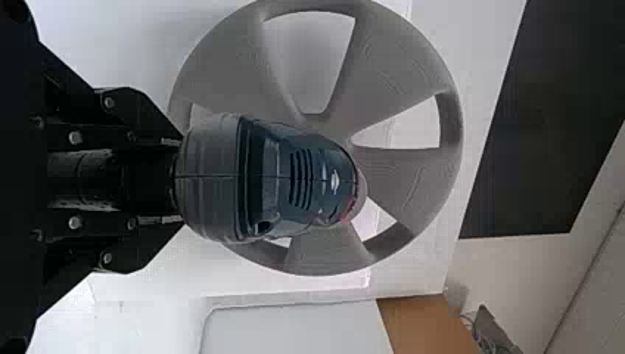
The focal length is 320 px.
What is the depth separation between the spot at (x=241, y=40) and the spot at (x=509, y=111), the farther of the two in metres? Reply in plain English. Around 0.818 meters deeper.
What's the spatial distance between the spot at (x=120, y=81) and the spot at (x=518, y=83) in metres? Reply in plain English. About 1.152 meters apart.
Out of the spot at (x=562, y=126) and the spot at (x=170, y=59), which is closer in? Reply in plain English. Going with the spot at (x=170, y=59).
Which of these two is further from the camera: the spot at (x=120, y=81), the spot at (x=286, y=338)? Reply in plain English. The spot at (x=286, y=338) is further away.
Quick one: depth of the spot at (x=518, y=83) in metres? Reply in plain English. It's 1.041 meters away.
